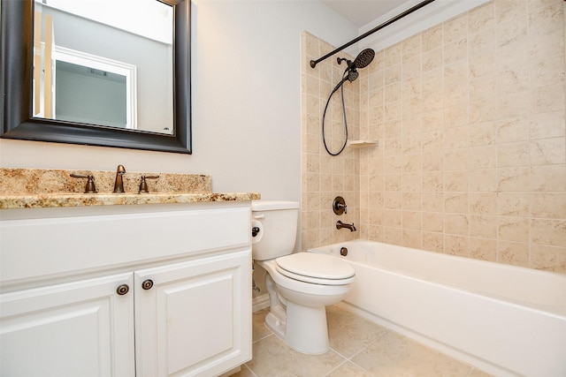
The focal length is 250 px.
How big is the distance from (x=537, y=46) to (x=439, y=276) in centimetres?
157

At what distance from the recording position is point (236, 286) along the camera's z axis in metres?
1.01

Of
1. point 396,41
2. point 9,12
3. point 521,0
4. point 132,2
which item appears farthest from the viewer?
point 396,41

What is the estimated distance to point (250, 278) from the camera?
41.3 inches

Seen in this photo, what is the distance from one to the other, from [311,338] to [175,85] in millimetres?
1551

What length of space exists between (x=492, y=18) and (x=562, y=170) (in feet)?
3.55

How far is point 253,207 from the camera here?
1.43 meters

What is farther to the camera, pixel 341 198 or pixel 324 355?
pixel 341 198

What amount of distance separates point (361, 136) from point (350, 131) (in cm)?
15

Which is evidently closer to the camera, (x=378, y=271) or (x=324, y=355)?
(x=324, y=355)

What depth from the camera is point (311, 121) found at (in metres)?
2.00

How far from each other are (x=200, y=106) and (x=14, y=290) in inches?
44.7

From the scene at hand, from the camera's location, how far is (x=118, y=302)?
76cm

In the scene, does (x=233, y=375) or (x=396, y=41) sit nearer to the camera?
(x=233, y=375)

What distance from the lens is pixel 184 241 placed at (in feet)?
2.87

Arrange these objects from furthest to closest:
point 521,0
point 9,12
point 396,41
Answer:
point 396,41 → point 521,0 → point 9,12

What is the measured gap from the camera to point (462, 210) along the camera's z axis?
1.78m

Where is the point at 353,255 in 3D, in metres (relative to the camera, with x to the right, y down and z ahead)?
(0.61, 0.58, 2.14)

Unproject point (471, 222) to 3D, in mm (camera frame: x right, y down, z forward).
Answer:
(1326, 236, 1744)

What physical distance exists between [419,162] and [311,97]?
1.01 meters

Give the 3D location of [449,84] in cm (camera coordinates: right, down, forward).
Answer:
(123, -77, 184)

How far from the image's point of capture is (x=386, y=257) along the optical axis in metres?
2.07

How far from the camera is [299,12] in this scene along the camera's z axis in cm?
193
